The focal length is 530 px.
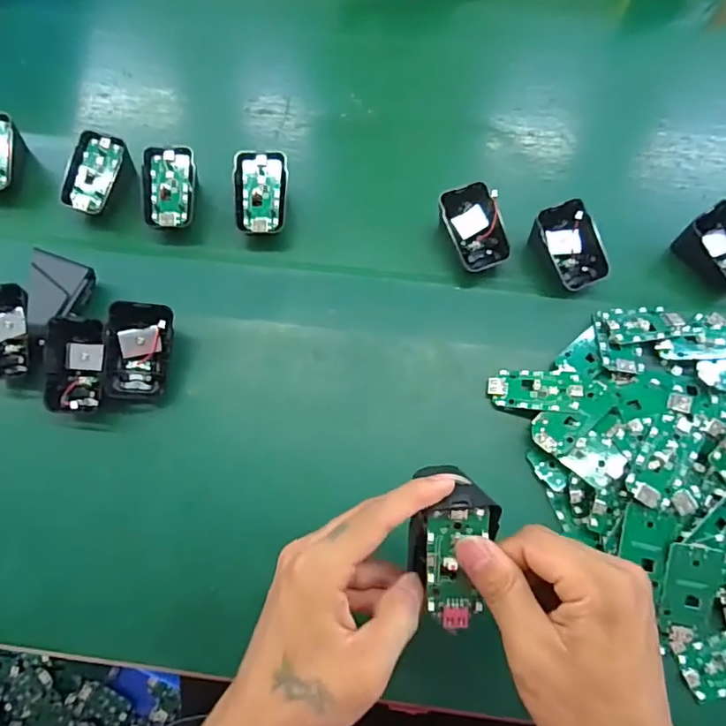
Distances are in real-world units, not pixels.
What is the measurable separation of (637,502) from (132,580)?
342 millimetres

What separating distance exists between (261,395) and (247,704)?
208 millimetres

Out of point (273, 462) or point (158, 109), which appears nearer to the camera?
point (273, 462)

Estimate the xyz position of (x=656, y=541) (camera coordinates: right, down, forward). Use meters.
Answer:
(0.189, 0.115, 0.339)

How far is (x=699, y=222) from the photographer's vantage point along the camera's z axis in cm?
41.5

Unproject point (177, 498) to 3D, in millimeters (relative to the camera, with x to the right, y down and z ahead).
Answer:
(-133, 97, 377)

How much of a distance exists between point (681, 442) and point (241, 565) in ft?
1.004

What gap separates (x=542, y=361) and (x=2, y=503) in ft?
1.330

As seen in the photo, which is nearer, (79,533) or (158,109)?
(79,533)

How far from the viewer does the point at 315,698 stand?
0.231 m

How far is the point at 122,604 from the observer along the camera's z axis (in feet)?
1.162

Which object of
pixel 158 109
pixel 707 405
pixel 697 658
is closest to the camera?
pixel 697 658

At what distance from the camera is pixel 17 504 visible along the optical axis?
0.373 metres

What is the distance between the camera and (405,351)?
409 millimetres

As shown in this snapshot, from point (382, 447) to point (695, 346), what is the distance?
0.248 metres

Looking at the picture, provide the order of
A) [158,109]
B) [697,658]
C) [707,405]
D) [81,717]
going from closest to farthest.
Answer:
[697,658]
[707,405]
[158,109]
[81,717]

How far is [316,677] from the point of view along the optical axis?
233 millimetres

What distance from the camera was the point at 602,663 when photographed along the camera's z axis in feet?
0.730

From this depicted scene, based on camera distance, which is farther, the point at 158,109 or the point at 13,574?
the point at 158,109

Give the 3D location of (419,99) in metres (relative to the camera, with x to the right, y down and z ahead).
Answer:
(0.074, -0.342, 0.683)

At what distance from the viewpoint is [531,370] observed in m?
0.396

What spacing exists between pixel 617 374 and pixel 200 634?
33.9 cm

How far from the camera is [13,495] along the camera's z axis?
374mm
